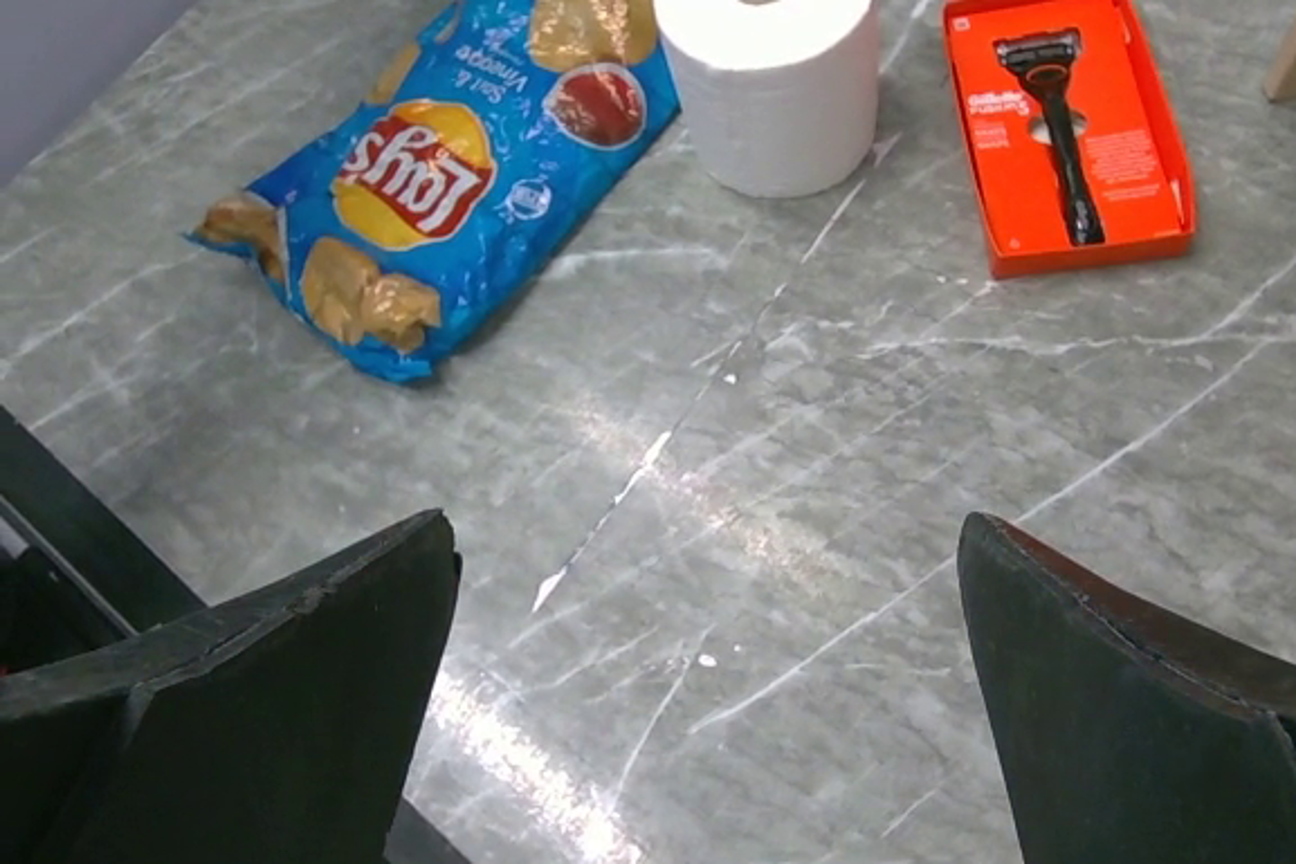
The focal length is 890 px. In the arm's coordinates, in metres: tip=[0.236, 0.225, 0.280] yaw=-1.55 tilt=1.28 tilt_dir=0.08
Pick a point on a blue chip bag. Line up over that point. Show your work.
Blue chip bag: pixel (412, 218)
Spot straight below the gripper: (834, 698)
Gap right in the picture ~ -0.224 m
Gap up in the picture ~ 0.256 m
Picture right, in the arm's axes = (cos(yaw), sin(yaw)) = (cos(-1.55), sin(-1.55)) = (0.021, -1.000)
Picture up, in the arm's axes = (-sin(yaw), cos(yaw)) = (1.000, 0.021)
Move = gap right * picture right + gap up * picture up = -0.224 * (0.021, -1.000) + 0.256 * (1.000, 0.021) = (0.251, 0.229) m
Goal = tip + move = (0.236, 0.225) + (0.251, 0.229) = (0.487, 0.454) m
Distance to move = sqrt(0.251**2 + 0.229**2) = 0.340 m
Already lined up (within 0.02 m)? 0.340 >= 0.02, so no
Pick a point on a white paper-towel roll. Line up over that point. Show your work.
White paper-towel roll: pixel (767, 14)
Spot straight below the gripper: (834, 698)
Gap right in the picture ~ -0.012 m
Gap up in the picture ~ 0.295 m
Picture right, in the arm's axes = (cos(yaw), sin(yaw)) = (cos(-1.55), sin(-1.55)) = (0.021, -1.000)
Picture up, in the arm's axes = (-sin(yaw), cos(yaw)) = (1.000, 0.021)
Move = gap right * picture right + gap up * picture up = -0.012 * (0.021, -1.000) + 0.295 * (1.000, 0.021) = (0.295, 0.018) m
Goal = tip + move = (0.236, 0.225) + (0.295, 0.018) = (0.531, 0.243) m
Distance to move = sqrt(0.295**2 + 0.018**2) = 0.296 m
Already lined up (within 0.02 m)? 0.296 >= 0.02, so no
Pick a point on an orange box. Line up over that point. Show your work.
Orange box: pixel (1130, 144)
Spot straight below the gripper: (834, 698)
Gap right in the picture ~ 0.166 m
Gap up in the picture ~ 0.273 m
Picture right, in the arm's axes = (cos(yaw), sin(yaw)) = (cos(-1.55), sin(-1.55)) = (0.021, -1.000)
Picture up, in the arm's axes = (-sin(yaw), cos(yaw)) = (1.000, 0.021)
Move = gap right * picture right + gap up * picture up = 0.166 * (0.021, -1.000) + 0.273 * (1.000, 0.021) = (0.276, -0.160) m
Goal = tip + move = (0.236, 0.225) + (0.276, -0.160) = (0.512, 0.065) m
Distance to move = sqrt(0.276**2 + (-0.160)**2) = 0.319 m
Already lined up (within 0.02 m)? 0.319 >= 0.02, so no
